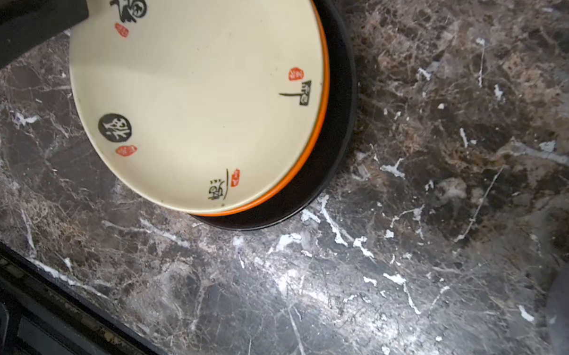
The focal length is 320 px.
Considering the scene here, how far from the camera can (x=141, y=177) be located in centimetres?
21.1

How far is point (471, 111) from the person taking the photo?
0.166m

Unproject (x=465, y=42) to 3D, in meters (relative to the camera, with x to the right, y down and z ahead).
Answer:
(0.099, -0.069, 0.168)

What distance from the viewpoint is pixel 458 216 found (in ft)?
0.545

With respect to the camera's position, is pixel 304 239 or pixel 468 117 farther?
pixel 304 239

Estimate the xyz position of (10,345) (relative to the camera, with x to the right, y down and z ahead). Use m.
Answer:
(-0.243, 0.144, 0.317)

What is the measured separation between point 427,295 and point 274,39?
168mm

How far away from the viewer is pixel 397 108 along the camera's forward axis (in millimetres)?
183

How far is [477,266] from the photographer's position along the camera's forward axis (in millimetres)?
161

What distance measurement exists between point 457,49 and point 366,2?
0.059 m

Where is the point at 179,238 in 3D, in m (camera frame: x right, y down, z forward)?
(-0.075, 0.043, 0.247)

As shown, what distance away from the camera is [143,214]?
0.261 m

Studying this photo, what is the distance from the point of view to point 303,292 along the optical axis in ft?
0.671

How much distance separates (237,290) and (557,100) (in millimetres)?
221

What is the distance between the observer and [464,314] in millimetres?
162

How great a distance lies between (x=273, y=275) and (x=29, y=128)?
0.244 metres

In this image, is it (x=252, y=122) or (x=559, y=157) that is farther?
(x=252, y=122)

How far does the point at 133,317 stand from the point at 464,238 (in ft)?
0.831

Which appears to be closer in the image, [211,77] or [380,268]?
[380,268]

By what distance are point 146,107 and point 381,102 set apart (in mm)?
148

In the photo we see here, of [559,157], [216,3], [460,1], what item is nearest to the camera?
[559,157]

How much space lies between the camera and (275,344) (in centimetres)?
21.3

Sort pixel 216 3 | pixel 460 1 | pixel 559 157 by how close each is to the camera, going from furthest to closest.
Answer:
pixel 216 3
pixel 460 1
pixel 559 157
